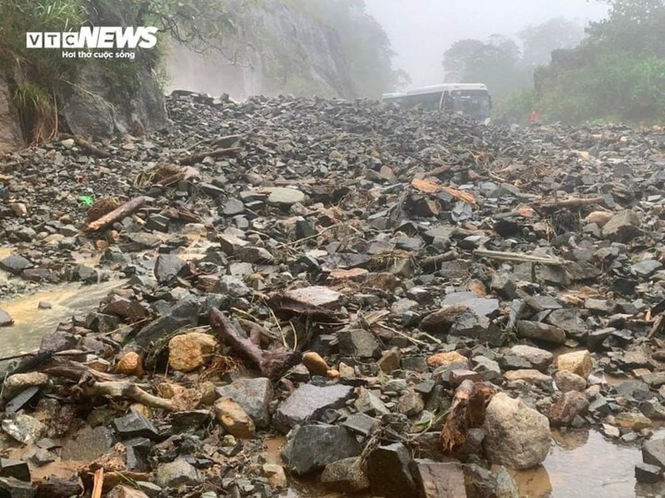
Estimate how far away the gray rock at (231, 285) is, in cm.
402.3
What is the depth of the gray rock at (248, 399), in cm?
271.3
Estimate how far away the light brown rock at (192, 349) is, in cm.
310.7
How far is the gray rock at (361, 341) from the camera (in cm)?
329.7
